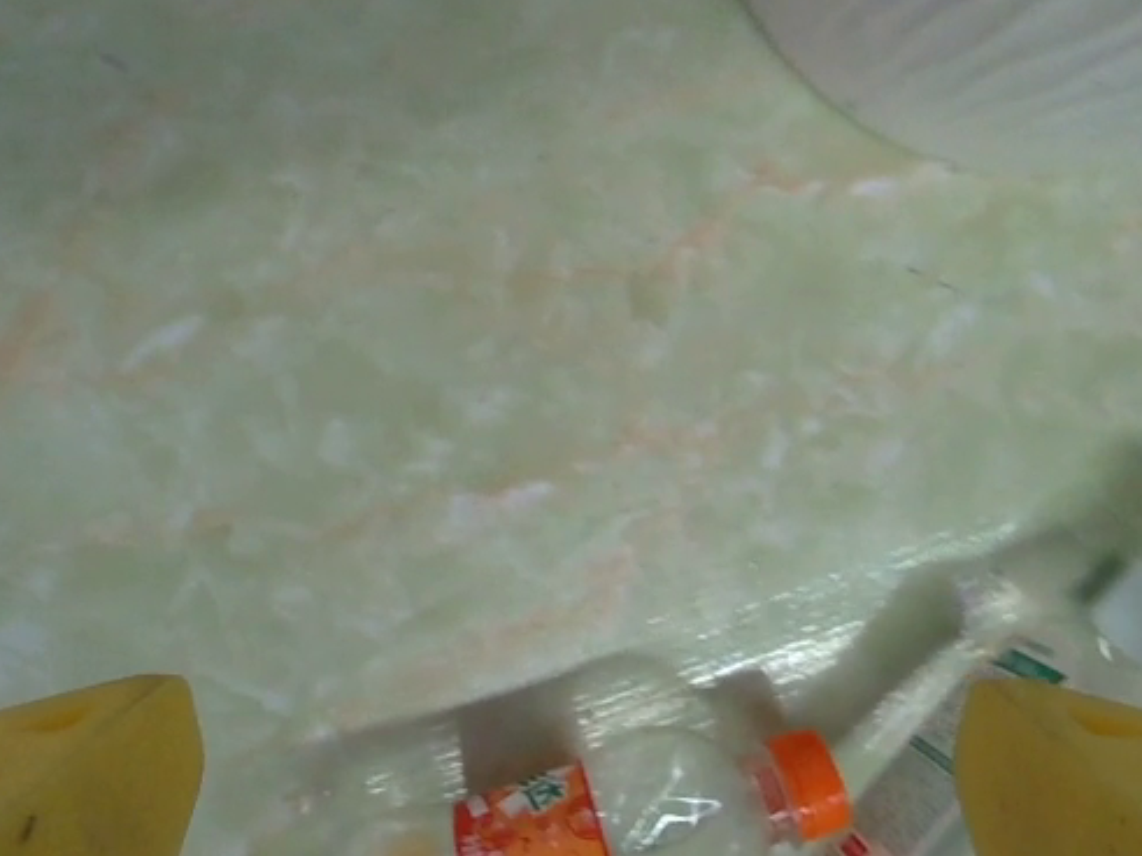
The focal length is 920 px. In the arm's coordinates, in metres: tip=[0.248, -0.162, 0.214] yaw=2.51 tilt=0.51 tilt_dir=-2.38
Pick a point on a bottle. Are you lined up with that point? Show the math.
Bottle: pixel (645, 840)
Spot straight below the gripper: (516, 469)
Error right in the image ~ 0.039 m
Error up in the image ~ -0.108 m
Image right, in the arm's axes = (cos(yaw), sin(yaw)) = (cos(2.51), sin(2.51)) = (-0.807, 0.590)
Image up, in the arm's axes = (-sin(yaw), cos(yaw)) = (-0.590, -0.807)
Move = error right * image right + error up * image up = 0.039 * (-0.807, 0.590) + (-0.108) * (-0.590, -0.807) = (0.032, 0.110) m
Goal = tip + move = (0.248, -0.162) + (0.032, 0.110) = (0.280, -0.052) m
Length of the move = sqrt(0.032**2 + 0.110**2) = 0.115 m
Lined up (within 0.02 m)? 0.115 >= 0.02, so no
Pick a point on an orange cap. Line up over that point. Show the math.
Orange cap: pixel (801, 754)
Spot straight below the gripper: (516, 469)
Error right in the image ~ 0.087 m
Error up in the image ~ -0.084 m
Image right, in the arm's axes = (cos(yaw), sin(yaw)) = (cos(2.51), sin(2.51)) = (-0.807, 0.590)
Image up, in the arm's axes = (-sin(yaw), cos(yaw)) = (-0.590, -0.807)
Move = error right * image right + error up * image up = 0.087 * (-0.807, 0.590) + (-0.084) * (-0.590, -0.807) = (-0.021, 0.119) m
Goal = tip + move = (0.248, -0.162) + (-0.021, 0.119) = (0.227, -0.043) m
Length of the move = sqrt((-0.021)**2 + 0.119**2) = 0.121 m
Already lined up (within 0.02 m)? 0.121 >= 0.02, so no
